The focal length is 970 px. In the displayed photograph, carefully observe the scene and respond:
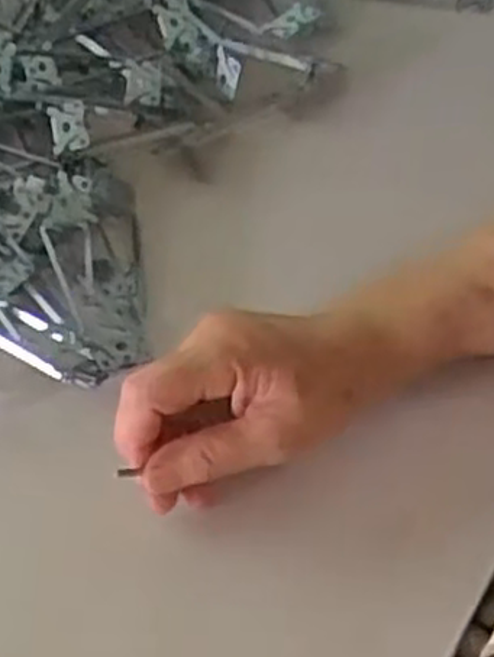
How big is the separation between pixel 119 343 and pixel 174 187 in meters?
0.115

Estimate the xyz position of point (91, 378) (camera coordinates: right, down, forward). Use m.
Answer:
(-0.081, 0.026, 0.508)

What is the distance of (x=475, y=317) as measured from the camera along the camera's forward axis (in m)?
0.482

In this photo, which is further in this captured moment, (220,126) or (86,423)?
(220,126)

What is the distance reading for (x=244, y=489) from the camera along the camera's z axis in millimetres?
486

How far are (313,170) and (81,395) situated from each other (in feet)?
0.672

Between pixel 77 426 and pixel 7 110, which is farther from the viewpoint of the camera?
pixel 7 110

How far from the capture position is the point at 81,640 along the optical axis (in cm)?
46.9

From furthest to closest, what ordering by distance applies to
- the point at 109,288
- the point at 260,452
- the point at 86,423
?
the point at 109,288 > the point at 86,423 > the point at 260,452

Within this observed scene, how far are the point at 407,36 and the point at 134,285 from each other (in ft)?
0.790

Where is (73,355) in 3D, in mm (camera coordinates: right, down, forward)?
(-91, 14, 508)

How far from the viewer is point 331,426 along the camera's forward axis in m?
0.455

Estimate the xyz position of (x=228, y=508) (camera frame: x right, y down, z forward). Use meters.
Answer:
(-0.009, 0.091, 0.484)

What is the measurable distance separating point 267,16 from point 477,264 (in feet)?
0.768

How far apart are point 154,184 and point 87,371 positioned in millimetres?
133

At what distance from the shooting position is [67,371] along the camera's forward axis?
50.7cm

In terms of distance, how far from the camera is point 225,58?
1.976 feet

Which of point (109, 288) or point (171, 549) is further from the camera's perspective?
point (109, 288)

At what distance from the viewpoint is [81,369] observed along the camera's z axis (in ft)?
1.671

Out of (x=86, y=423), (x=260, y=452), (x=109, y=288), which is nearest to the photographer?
(x=260, y=452)

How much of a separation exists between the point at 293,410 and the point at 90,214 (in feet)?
0.589

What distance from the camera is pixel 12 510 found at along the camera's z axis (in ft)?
1.596

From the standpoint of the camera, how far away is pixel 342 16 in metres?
0.649
